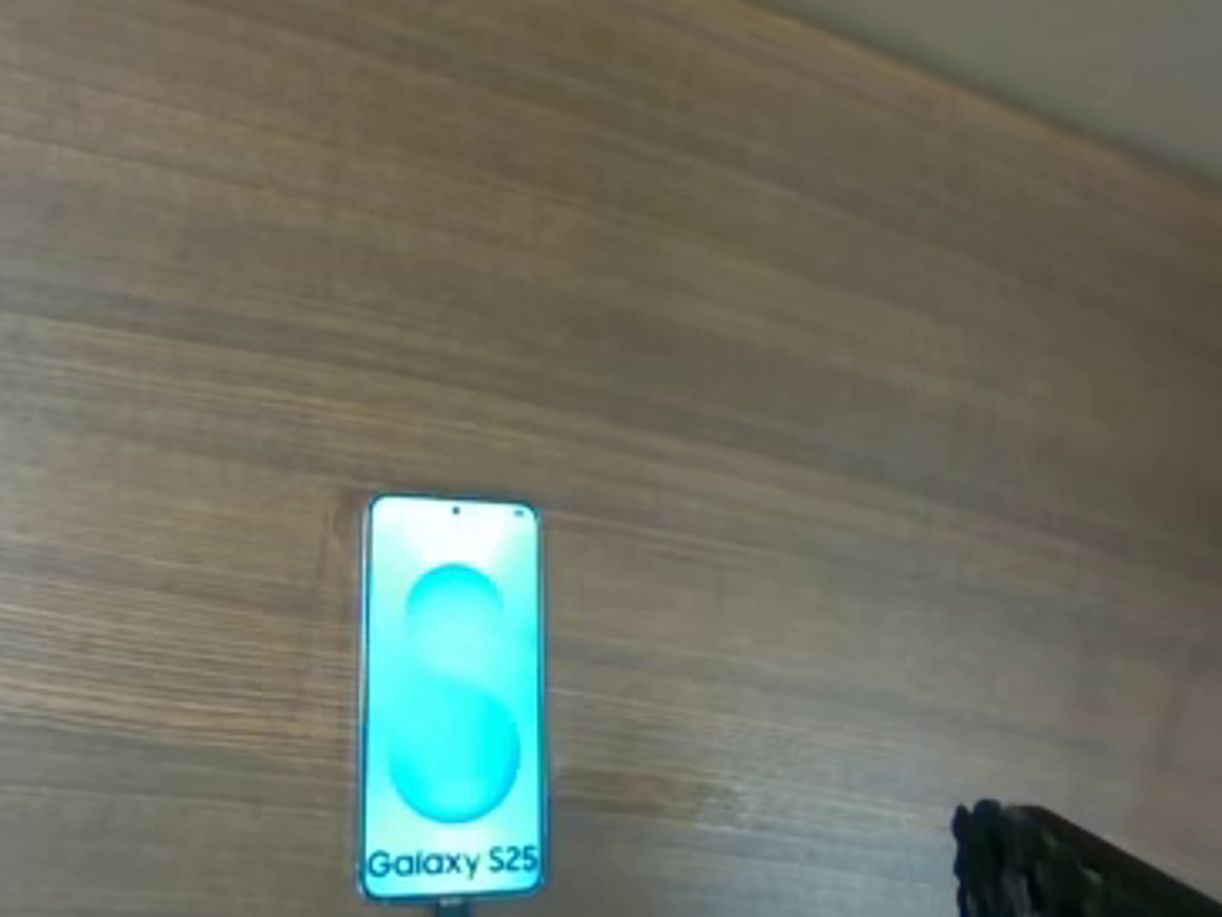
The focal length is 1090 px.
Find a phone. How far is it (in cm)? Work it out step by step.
Position in the image: (451, 680)
Endpoints: (453, 498), (453, 895)
Size in the image = 895 − 498 = 397 px
Physical size ≈ 14.4 cm
Distance = focal length × physical size ÷ size in the image = 1090 × 14.4 ÷ 397 = 39.5 cm
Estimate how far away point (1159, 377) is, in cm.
57.2
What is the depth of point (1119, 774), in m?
0.510
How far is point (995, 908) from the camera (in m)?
0.096
